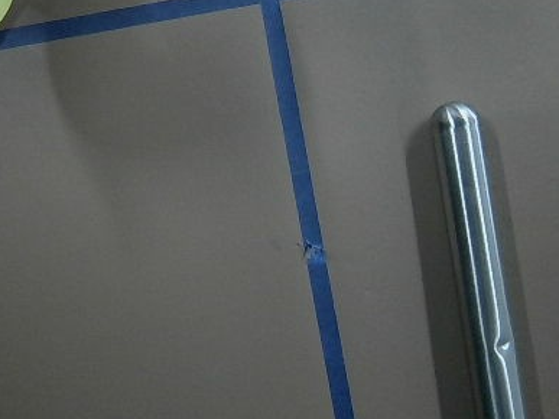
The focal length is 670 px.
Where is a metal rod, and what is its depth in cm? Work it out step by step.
Position in the image: (460, 146)
Edge pixels: (462, 284), (502, 277)
Apparent size = sqrt((502 - 462)^2 + (284 - 277)^2) = 41 px
Actual size: about 1.9 cm
Distance = focal length * actual size / apparent size = 670 * 1.9 / 41 = 31.0 cm
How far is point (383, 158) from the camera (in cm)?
34.0
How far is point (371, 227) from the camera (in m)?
0.340
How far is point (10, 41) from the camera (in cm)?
33.7
